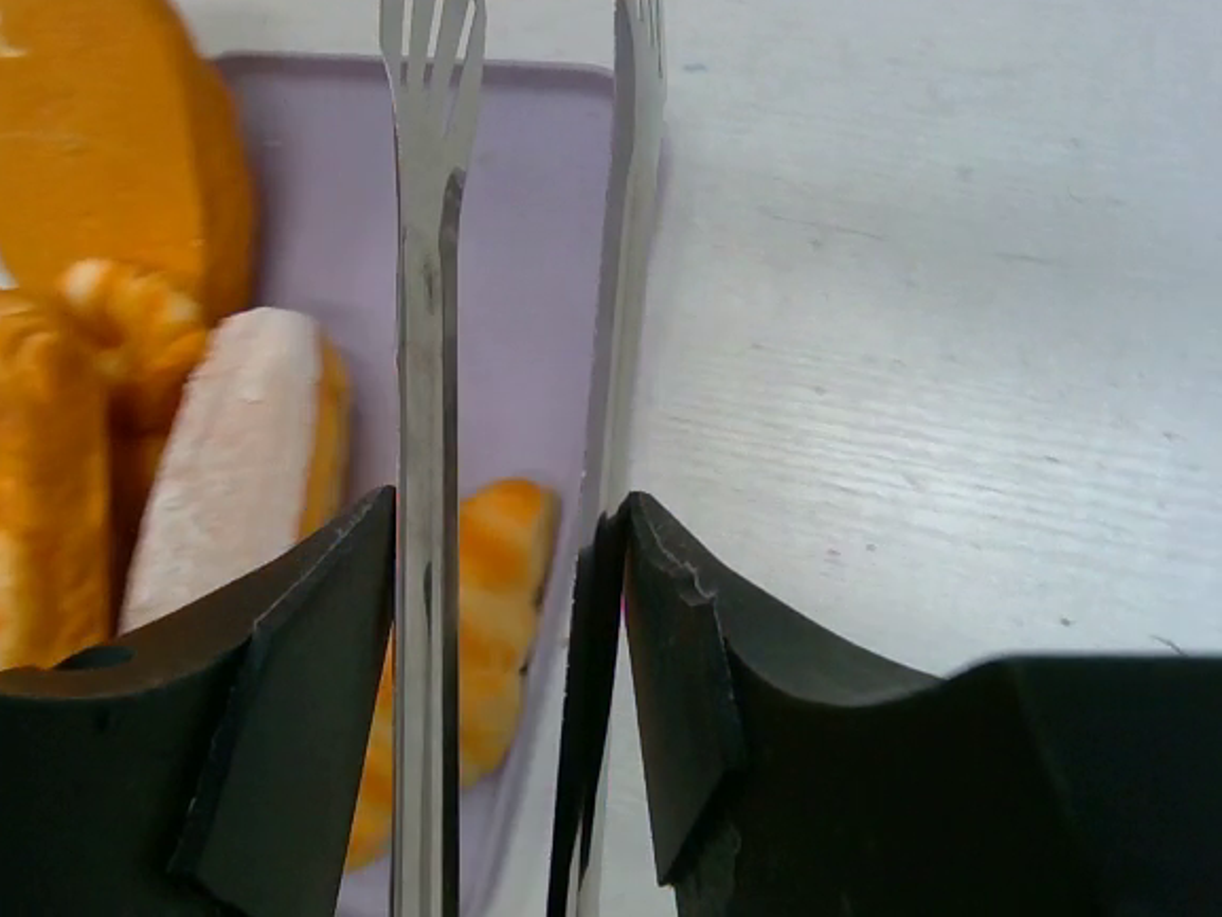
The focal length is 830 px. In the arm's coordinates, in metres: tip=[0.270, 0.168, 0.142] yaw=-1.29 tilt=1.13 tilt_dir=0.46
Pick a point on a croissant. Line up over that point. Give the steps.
Croissant: at (9, 382)
Going straight down, the gripper lands at: (662, 550)
Offset right in the image ≈ -0.147 m
Offset up in the image ≈ 0.038 m
Image right, in the arm's axes = (cos(yaw), sin(yaw)) = (cos(-1.29), sin(-1.29)) = (0.277, -0.961)
Image up, in the arm's axes = (-sin(yaw), cos(yaw)) = (0.961, 0.277)
Move = offset right * image right + offset up * image up = -0.147 * (0.277, -0.961) + 0.038 * (0.961, 0.277) = (-0.004, 0.152) m
New position = tip + move = (0.270, 0.168) + (-0.004, 0.152) = (0.266, 0.320) m
Distance to move = sqrt((-0.004)^2 + 0.152^2) = 0.152 m
Lined up already (within 0.02 m)? 0.152 >= 0.02, so no
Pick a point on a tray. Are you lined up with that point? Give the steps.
Tray: at (316, 113)
Going straight down, the gripper lands at: (662, 550)
Offset right in the image ≈ -0.137 m
Offset up in the image ≈ 0.177 m
Image right, in the arm's axes = (cos(yaw), sin(yaw)) = (cos(-1.29), sin(-1.29)) = (0.277, -0.961)
Image up, in the arm's axes = (-sin(yaw), cos(yaw)) = (0.961, 0.277)
Move = offset right * image right + offset up * image up = -0.137 * (0.277, -0.961) + 0.177 * (0.961, 0.277) = (0.132, 0.181) m
New position = tip + move = (0.270, 0.168) + (0.132, 0.181) = (0.402, 0.349) m
Distance to move = sqrt(0.132^2 + 0.181^2) = 0.224 m
Lined up (within 0.02 m)? 0.224 >= 0.02, so no
